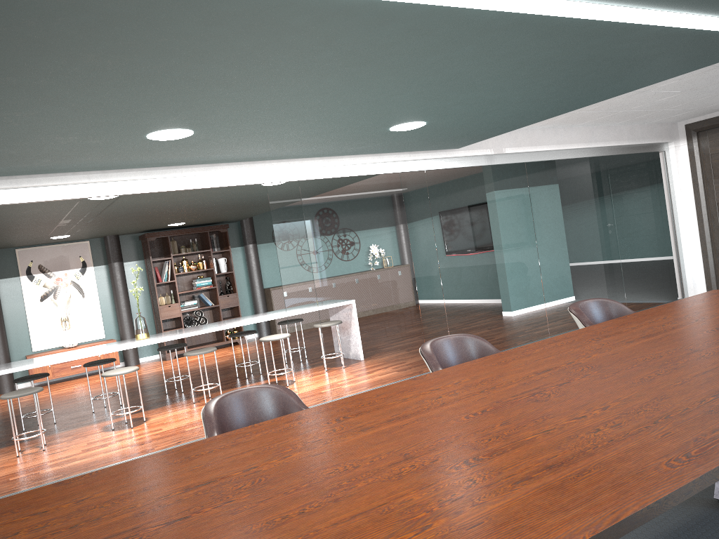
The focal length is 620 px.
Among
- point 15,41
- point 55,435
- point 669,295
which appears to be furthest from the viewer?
point 669,295

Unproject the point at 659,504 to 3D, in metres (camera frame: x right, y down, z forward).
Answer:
(0.58, 0.46, 1.21)

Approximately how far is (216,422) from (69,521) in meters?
0.87

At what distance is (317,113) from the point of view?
3.38 m

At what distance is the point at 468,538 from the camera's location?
1.17m

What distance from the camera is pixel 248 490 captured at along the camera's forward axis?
1.58 meters

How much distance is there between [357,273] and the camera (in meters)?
5.19

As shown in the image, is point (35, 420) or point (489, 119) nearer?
point (489, 119)

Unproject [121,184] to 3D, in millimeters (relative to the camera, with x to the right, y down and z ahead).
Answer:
(-1622, -582, 4250)

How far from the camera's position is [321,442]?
6.23 ft

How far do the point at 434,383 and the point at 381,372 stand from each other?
2863 mm

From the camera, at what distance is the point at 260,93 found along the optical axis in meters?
2.82

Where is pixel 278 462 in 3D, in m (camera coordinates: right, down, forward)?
(-0.23, 0.55, 1.78)

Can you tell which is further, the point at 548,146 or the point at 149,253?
the point at 149,253

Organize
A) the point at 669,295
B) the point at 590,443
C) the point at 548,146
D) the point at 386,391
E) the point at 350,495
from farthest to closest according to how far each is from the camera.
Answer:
the point at 669,295, the point at 548,146, the point at 386,391, the point at 590,443, the point at 350,495

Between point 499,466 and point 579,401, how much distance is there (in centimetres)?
55

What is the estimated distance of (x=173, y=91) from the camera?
2583 mm

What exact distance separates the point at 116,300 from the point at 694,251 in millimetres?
8054

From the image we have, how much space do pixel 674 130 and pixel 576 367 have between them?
6.21m

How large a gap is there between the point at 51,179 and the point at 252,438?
274 cm

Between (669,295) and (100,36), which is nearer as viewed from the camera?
(100,36)

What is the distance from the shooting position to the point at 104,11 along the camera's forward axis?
1733mm

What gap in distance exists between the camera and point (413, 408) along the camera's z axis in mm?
2129
